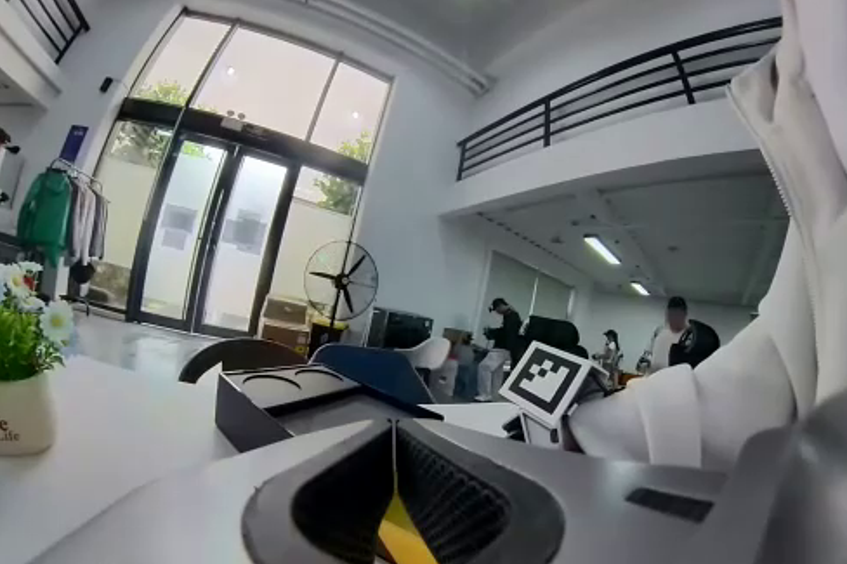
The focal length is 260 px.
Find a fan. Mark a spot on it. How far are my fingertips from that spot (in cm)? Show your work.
Where the fingertips would meet: pixel (414, 412), depth ≈ 11.0 cm
Fan: pixel (342, 280), depth ≈ 248.1 cm
Ahead = object depth - fingertip depth = 248.1 - 11.0 = 237.1 cm
Right of the fingertips ≈ -52.0 cm
Down from the fingertips ≈ -16.3 cm
Straight-line distance = √(ahead² + right² + down²) = √(237.1² + (-52.0)² + (-16.3)²) = 243.3 cm
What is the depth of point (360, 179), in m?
3.481
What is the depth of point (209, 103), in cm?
252.6
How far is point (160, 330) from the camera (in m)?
2.509
